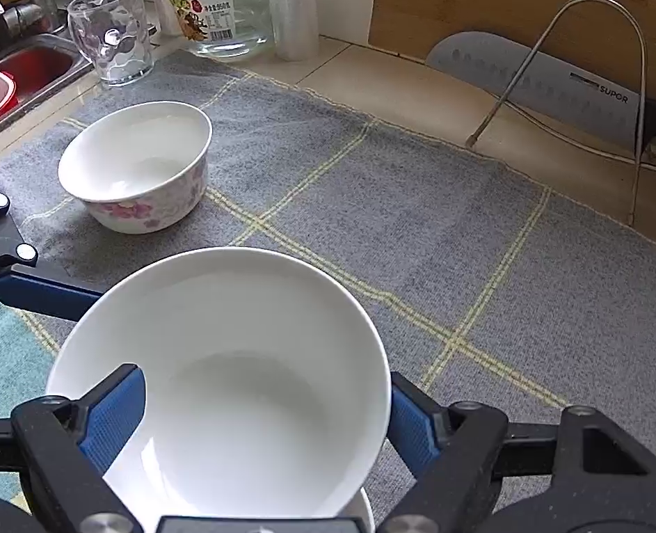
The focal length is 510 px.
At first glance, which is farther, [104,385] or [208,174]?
[208,174]

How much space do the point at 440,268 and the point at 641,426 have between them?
15.8 cm

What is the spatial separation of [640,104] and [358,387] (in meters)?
0.30

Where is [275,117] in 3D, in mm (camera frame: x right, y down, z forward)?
(-42, -125, 424)

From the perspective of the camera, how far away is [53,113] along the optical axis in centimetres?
46.6

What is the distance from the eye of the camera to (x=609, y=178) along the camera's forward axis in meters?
0.37

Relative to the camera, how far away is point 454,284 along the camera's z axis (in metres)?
0.31

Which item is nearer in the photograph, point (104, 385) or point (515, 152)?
point (104, 385)

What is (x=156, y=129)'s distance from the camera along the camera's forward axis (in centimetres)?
36.4

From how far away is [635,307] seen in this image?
29.4 centimetres

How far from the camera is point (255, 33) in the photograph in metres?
0.49

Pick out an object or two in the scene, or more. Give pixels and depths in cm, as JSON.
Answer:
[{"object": "flowered bowl", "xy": [136, 167], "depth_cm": 37.2}, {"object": "grey mat", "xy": [418, 226], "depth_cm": 34.3}]

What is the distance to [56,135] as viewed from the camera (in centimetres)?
43.1

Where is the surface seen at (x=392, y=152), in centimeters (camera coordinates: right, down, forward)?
(5.0, -8.6, 39.1)

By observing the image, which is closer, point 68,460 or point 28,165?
point 68,460

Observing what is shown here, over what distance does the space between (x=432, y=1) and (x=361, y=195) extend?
165 mm

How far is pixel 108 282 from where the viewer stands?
1.042 ft

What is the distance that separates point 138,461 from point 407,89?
402mm
